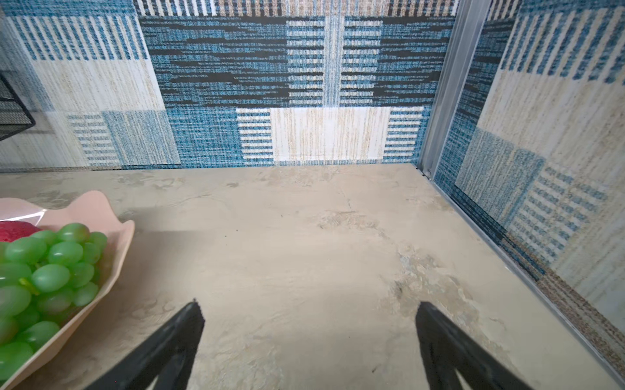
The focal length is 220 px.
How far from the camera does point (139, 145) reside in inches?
18.80

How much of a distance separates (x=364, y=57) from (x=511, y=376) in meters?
0.46

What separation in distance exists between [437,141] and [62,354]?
60.9cm

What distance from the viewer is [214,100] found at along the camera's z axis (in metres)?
0.44

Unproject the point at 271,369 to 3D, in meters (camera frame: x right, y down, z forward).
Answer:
(-0.031, 0.135, 0.179)

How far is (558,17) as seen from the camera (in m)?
0.26

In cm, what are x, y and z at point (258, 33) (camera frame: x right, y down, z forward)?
(-9.0, -26.5, 39.2)

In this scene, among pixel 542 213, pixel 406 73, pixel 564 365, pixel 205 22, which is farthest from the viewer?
pixel 406 73

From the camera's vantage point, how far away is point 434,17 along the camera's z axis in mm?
390

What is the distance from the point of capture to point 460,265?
0.865ft

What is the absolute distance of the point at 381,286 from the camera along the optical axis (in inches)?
9.50

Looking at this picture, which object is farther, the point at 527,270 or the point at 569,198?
the point at 527,270

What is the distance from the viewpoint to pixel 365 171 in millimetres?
452

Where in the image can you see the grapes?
[44,280]

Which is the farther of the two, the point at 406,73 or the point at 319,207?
the point at 406,73

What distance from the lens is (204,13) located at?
37.4cm

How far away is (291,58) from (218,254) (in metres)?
0.35

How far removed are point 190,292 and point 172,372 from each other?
6.83 inches
